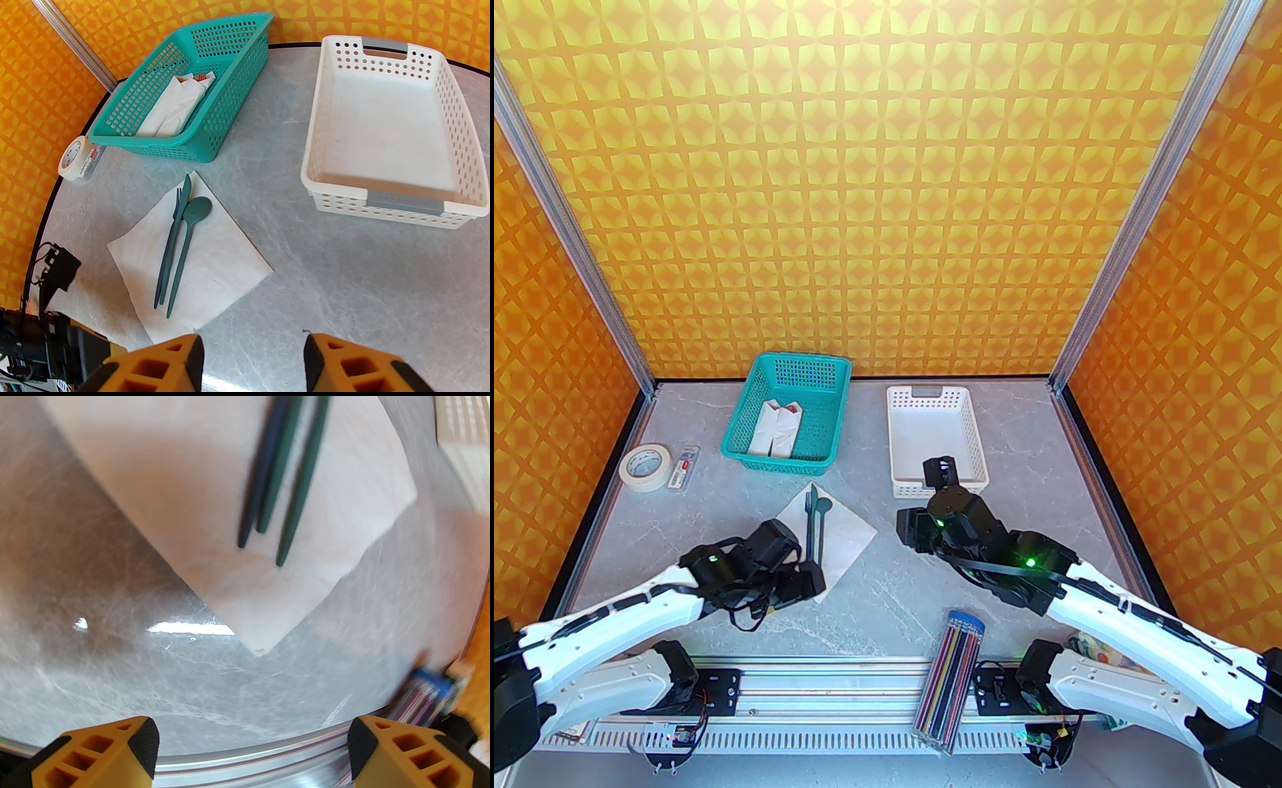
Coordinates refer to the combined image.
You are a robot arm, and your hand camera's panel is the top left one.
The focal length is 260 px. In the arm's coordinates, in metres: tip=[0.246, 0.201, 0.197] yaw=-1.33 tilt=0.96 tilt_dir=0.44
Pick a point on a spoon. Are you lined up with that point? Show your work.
Spoon: at (197, 208)
Spot straight below the gripper: (301, 329)
Error right in the image ≈ -0.130 m
Error up in the image ≈ 0.164 m
Image right, in the arm's axes = (cos(yaw), sin(yaw)) = (cos(-1.33), sin(-1.33)) = (0.238, -0.971)
Image up, in the arm's axes = (-sin(yaw), cos(yaw)) = (0.971, 0.238)
Move = error right × image right + error up × image up = -0.130 × (0.238, -0.971) + 0.164 × (0.971, 0.238) = (0.128, 0.165) m
Goal = tip + move = (0.246, 0.201) + (0.128, 0.165) = (0.374, 0.366) m
Distance to move = √(0.128² + 0.165²) = 0.209 m
Lined up (within 0.02 m)? 0.209 ≥ 0.02, so no
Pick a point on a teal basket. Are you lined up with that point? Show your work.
Teal basket: at (134, 139)
Spot straight below the gripper: (301, 329)
Error right in the image ≈ -0.189 m
Error up in the image ≈ 0.232 m
Image right, in the arm's axes = (cos(yaw), sin(yaw)) = (cos(-1.33), sin(-1.33)) = (0.238, -0.971)
Image up, in the arm's axes = (-sin(yaw), cos(yaw)) = (0.971, 0.238)
Move = error right × image right + error up × image up = -0.189 × (0.238, -0.971) + 0.232 × (0.971, 0.238) = (0.180, 0.239) m
Goal = tip + move = (0.246, 0.201) + (0.180, 0.239) = (0.426, 0.440) m
Distance to move = √(0.180² + 0.239²) = 0.299 m
Lined up (within 0.02 m)? 0.299 ≥ 0.02, so no
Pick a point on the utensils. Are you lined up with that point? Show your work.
Utensils: at (170, 245)
Spot straight below the gripper: (301, 329)
Error right in the image ≈ -0.170 m
Error up in the image ≈ 0.115 m
Image right, in the arm's axes = (cos(yaw), sin(yaw)) = (cos(-1.33), sin(-1.33)) = (0.238, -0.971)
Image up, in the arm's axes = (-sin(yaw), cos(yaw)) = (0.971, 0.238)
Move = error right × image right + error up × image up = -0.170 × (0.238, -0.971) + 0.115 × (0.971, 0.238) = (0.071, 0.192) m
Goal = tip + move = (0.246, 0.201) + (0.071, 0.192) = (0.317, 0.393) m
Distance to move = √(0.071² + 0.192²) = 0.205 m
Lined up (within 0.02 m)? 0.205 ≥ 0.02, so no
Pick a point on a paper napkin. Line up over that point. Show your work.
Paper napkin: at (226, 260)
Spot straight below the gripper: (301, 329)
Error right in the image ≈ -0.088 m
Error up in the image ≈ 0.090 m
Image right, in the arm's axes = (cos(yaw), sin(yaw)) = (cos(-1.33), sin(-1.33)) = (0.238, -0.971)
Image up, in the arm's axes = (-sin(yaw), cos(yaw)) = (0.971, 0.238)
Move = error right × image right + error up × image up = -0.088 × (0.238, -0.971) + 0.090 × (0.971, 0.238) = (0.066, 0.107) m
Goal = tip + move = (0.246, 0.201) + (0.066, 0.107) = (0.312, 0.308) m
Distance to move = √(0.066² + 0.107²) = 0.126 m
Lined up to begin with (within 0.02 m)? 0.126 ≥ 0.02, so no
